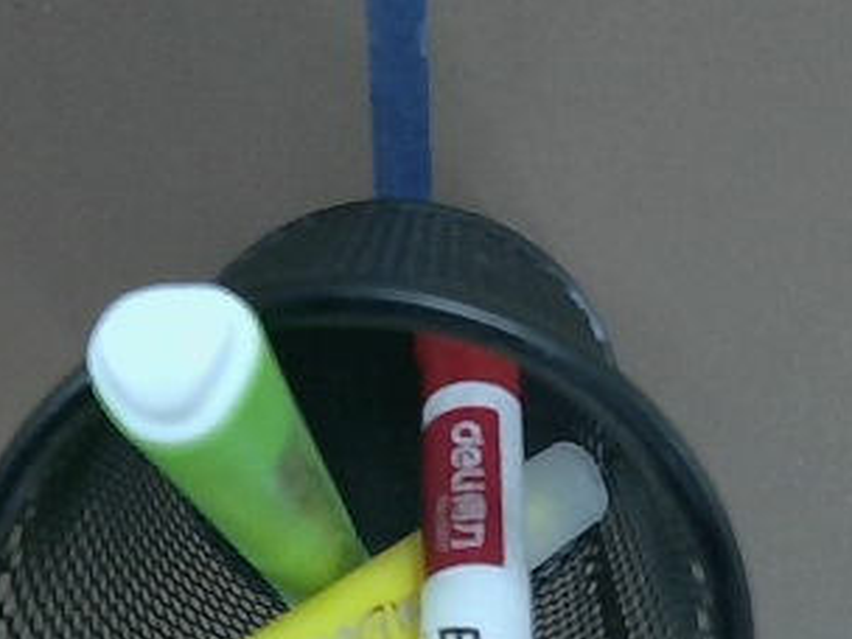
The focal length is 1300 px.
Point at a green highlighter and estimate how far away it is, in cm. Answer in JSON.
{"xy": [183, 368], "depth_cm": 10.8}
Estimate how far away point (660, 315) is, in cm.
22.6
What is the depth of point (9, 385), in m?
0.23
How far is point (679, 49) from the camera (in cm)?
21.1
